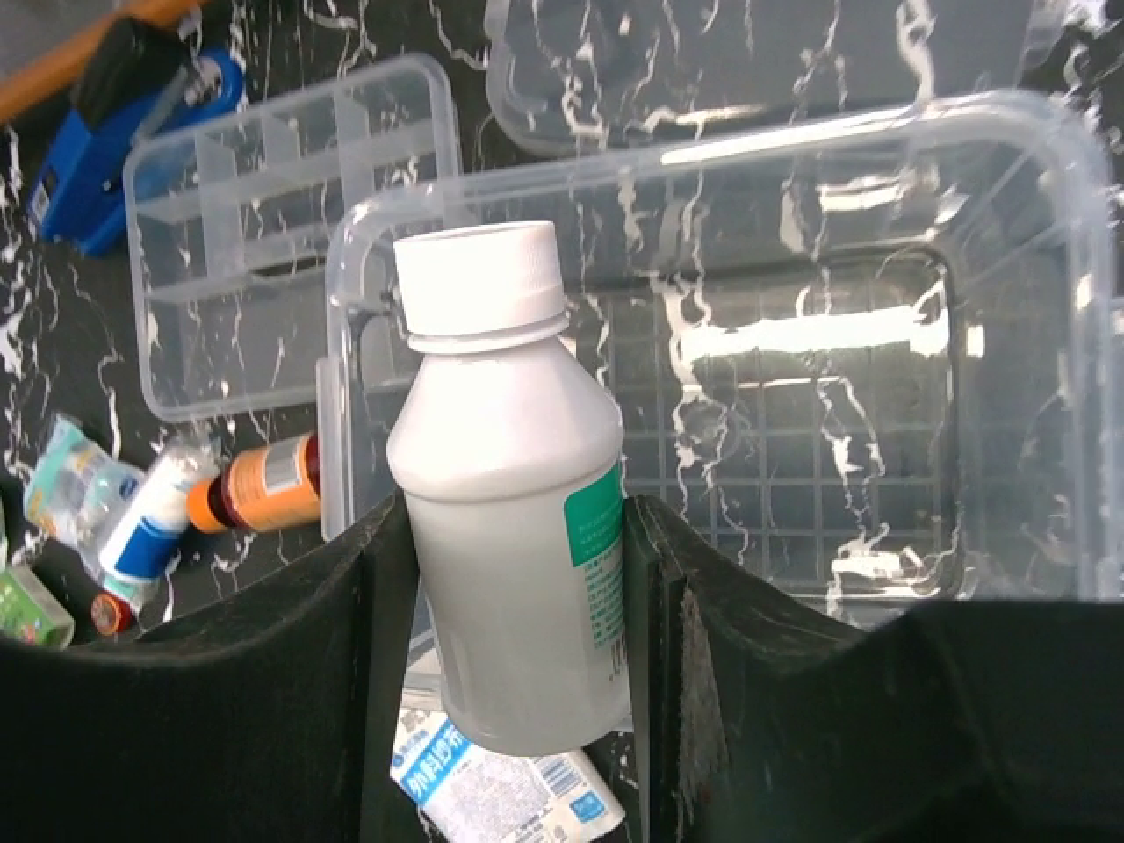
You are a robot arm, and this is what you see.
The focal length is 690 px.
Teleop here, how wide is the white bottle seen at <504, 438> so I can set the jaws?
3.9 cm.
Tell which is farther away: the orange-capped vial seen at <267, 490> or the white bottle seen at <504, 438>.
The orange-capped vial.
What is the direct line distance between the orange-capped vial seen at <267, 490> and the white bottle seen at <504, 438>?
25.2 cm.
